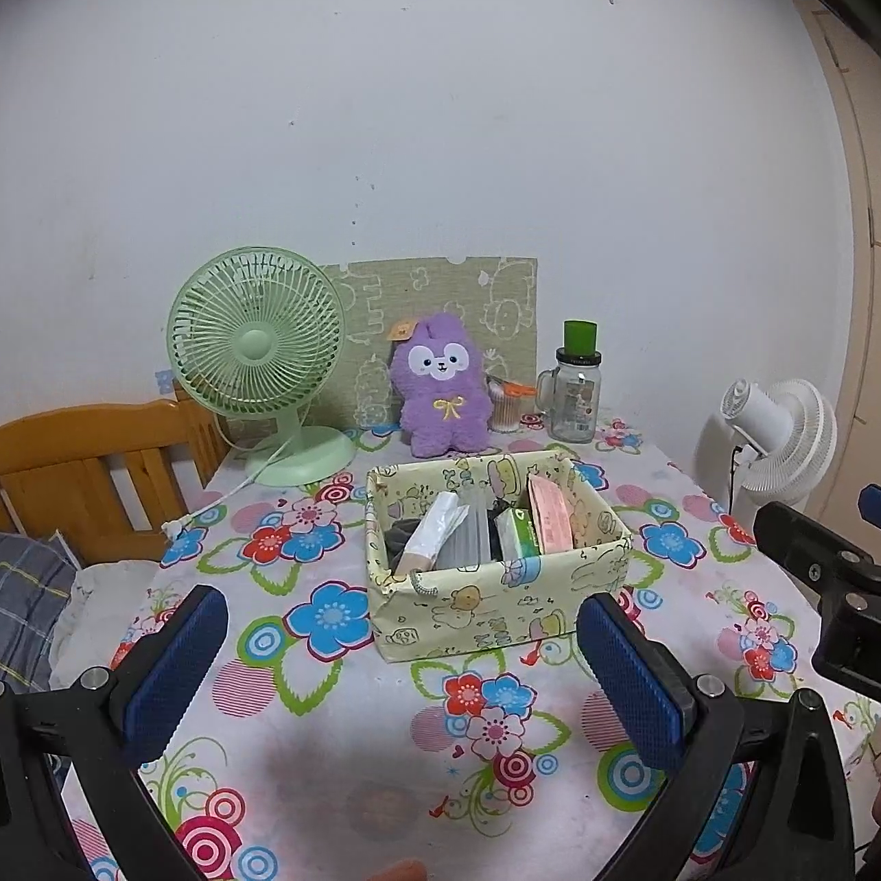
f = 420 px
The purple plush toy less wide than 9 inches? (yes/no)
=> yes
how far is it the wooden headboard located at <49, 467> to the pale yellow fabric box located at <499, 604>
=> about 36.9 inches
whats closer to the camera the green desk fan or the green lid
=> the green desk fan
